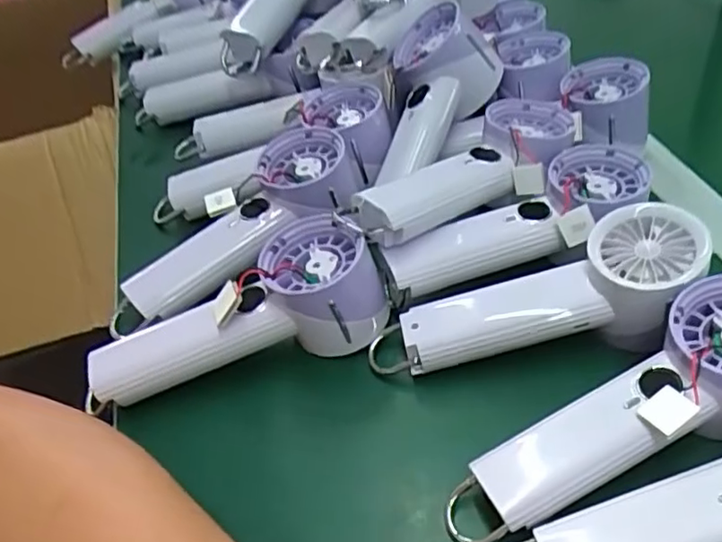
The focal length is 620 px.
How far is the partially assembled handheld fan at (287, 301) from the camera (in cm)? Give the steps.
Endpoints: (86, 360), (386, 291)
Physical size ≈ 18.5 cm
Apparent size = √((386 − 86)² + (360 − 291)²) = 308 px
Distance = focal length × physical size / apparent size = 620 × 18.5 / 308 = 37.2 cm
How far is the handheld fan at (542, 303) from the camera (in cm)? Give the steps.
Endpoints: (376, 374), (699, 221)
Physical size ≈ 20.9 cm
Apparent size = √((699 − 376)² + (374 − 221)²) = 357 px
Distance = focal length × physical size / apparent size = 620 × 20.9 / 357 = 36.3 cm
